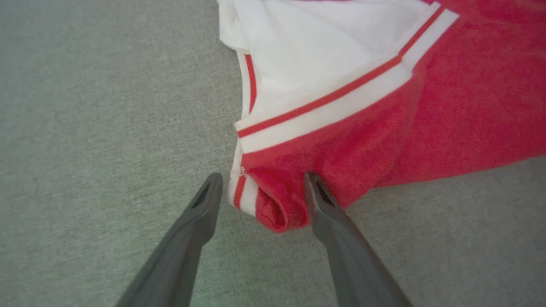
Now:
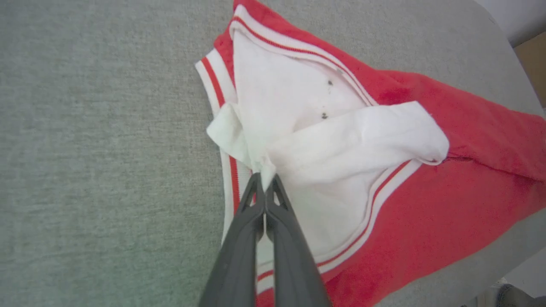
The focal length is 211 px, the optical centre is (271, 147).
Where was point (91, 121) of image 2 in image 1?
[151, 213]
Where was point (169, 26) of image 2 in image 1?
[197, 97]
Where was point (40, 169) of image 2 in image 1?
[120, 267]
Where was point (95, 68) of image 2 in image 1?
[144, 161]
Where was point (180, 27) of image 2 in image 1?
[207, 93]
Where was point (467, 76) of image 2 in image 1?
out of view
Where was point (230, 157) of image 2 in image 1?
moved
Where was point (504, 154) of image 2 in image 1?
out of view
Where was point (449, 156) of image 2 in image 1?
out of view
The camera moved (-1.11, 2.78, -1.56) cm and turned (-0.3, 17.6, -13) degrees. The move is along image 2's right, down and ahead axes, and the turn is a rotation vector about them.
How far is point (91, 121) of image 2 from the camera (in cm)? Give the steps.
In image 1: (151, 213)
Lens distortion: small
Without the rotation = (151, 213) rotated by (0.3, -17.6, 13) degrees = (26, 185)
Disparity in x = 26 - 91 = -65 px
Pixels from centre = 26 - 271 = -245 px
Depth = (focal length * move right - pixels from centre * move ahead) / disparity = (211 * (-1.11) - (-245) * (-1.56)) / (-65) = (-234.21 - 382.2) / (-65) = -616.41 / (-65) = 9.5 cm
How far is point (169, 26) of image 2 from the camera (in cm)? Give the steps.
In image 1: (197, 97)
Lens distortion: small
Without the rotation = (197, 97) rotated by (0.3, -17.6, 13) degrees = (130, 61)
Disparity in x = 130 - 169 = -39 px
Pixels from centre = 130 - 271 = -141 px
Depth = (focal length * move right - pixels from centre * move ahead) / disparity = (211 * (-1.11) - (-141) * (-1.56)) / (-39) = (-234.21 - 219.96) / (-39) = -454.17 / (-39) = 11.6 cm
